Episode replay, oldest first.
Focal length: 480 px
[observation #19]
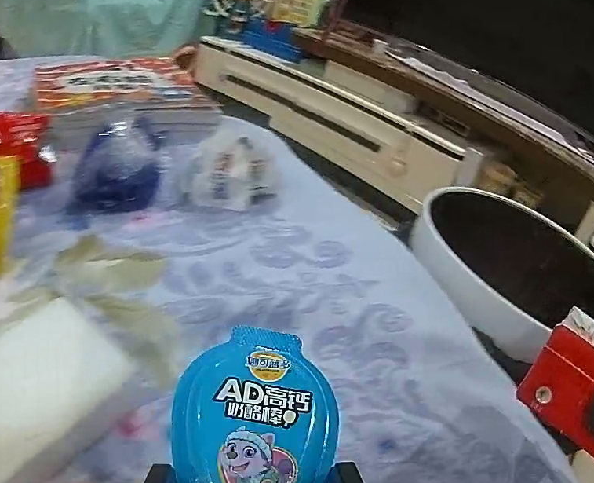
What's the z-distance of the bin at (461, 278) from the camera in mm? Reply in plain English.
284 millimeters, roughly.

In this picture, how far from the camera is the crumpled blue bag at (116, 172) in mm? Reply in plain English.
285 millimeters, roughly.

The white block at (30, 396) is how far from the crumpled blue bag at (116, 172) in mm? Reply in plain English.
Somewhere around 176 millimeters.

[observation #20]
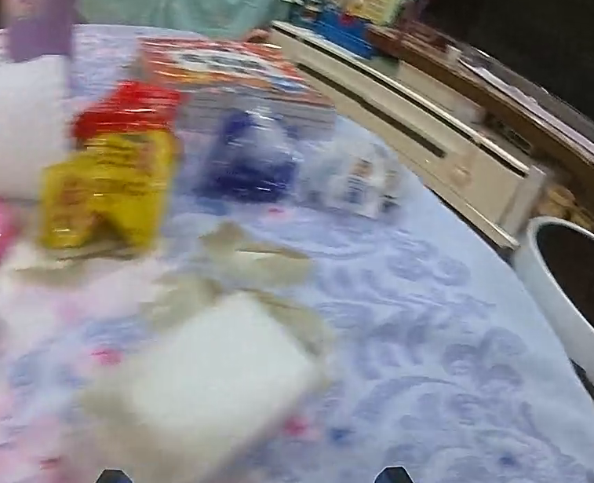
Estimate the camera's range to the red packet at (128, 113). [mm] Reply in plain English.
Roughly 294 millimeters from the viewpoint.

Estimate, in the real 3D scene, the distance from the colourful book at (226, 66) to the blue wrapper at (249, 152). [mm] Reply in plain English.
195 millimeters

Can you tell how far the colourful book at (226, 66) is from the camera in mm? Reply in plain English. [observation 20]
The depth is 449 millimeters.

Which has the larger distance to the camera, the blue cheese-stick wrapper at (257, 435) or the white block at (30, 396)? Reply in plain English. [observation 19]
Looks like the white block.

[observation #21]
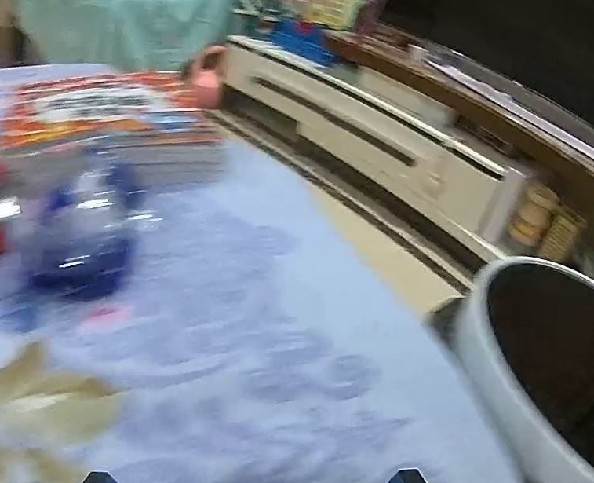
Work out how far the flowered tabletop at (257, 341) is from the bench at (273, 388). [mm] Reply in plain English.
The distance is about 28 millimeters.

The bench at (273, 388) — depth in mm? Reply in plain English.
198 millimeters.

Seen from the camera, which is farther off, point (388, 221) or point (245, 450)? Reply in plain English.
Point (388, 221) is the more distant one.

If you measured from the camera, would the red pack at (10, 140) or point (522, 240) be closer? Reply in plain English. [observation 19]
The closer one is the red pack at (10, 140).

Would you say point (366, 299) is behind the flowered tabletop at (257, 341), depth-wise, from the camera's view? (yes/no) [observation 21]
yes

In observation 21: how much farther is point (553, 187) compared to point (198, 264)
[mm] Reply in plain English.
911 millimeters behind.

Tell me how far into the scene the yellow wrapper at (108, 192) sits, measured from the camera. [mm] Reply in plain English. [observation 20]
Roughly 216 millimeters.

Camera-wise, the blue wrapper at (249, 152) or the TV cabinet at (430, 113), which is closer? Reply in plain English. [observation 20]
That's the blue wrapper.

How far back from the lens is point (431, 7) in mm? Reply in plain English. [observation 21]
1346 millimeters, roughly.

